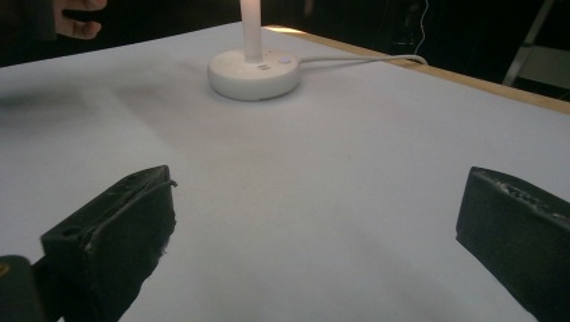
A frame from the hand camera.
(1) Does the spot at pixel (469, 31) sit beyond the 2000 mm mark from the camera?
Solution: no
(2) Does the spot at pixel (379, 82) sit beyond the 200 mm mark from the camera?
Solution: yes
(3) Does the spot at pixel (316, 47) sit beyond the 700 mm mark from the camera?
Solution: no
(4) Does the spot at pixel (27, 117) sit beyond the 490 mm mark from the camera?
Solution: no
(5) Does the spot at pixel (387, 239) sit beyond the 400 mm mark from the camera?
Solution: no
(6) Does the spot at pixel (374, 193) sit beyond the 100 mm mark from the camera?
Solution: yes
